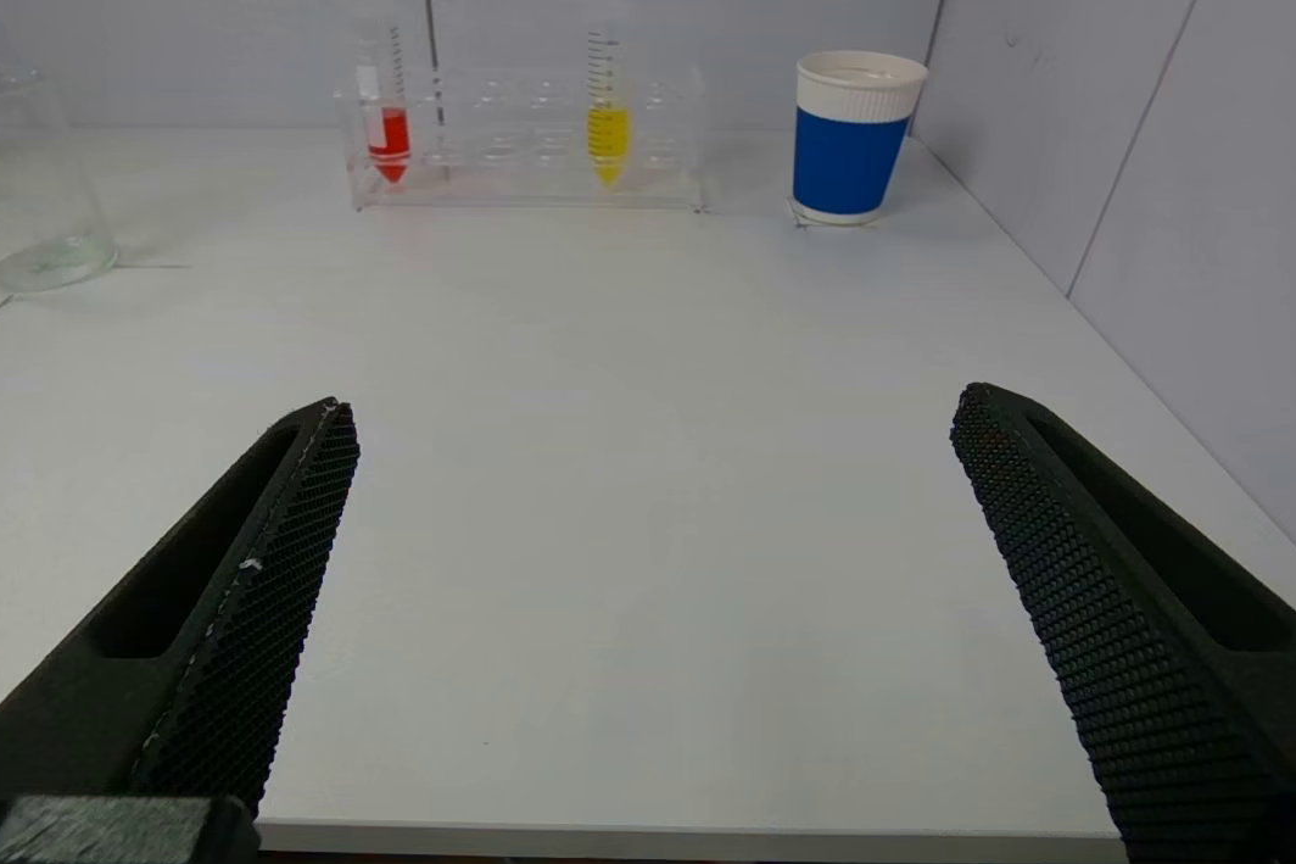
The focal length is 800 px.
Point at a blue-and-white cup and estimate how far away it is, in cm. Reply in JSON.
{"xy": [861, 87], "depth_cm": 45.5}
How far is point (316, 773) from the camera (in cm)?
22.4
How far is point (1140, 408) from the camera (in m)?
0.36
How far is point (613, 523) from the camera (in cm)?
30.4
